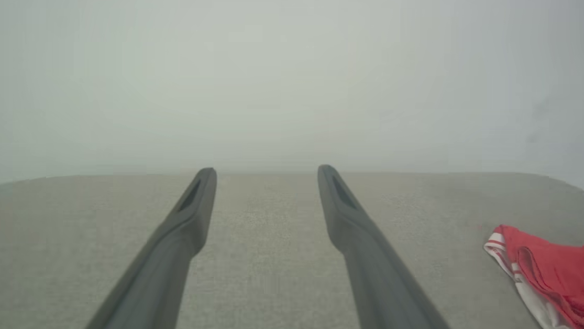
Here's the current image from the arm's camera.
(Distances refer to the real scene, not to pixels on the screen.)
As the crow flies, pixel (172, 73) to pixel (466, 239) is 529 millimetres.
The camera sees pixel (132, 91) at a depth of 466 millimetres.
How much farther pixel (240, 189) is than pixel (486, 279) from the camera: 112 millimetres.
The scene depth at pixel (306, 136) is 577 millimetres.
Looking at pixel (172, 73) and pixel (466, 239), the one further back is pixel (172, 73).
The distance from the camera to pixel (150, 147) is 526 millimetres.
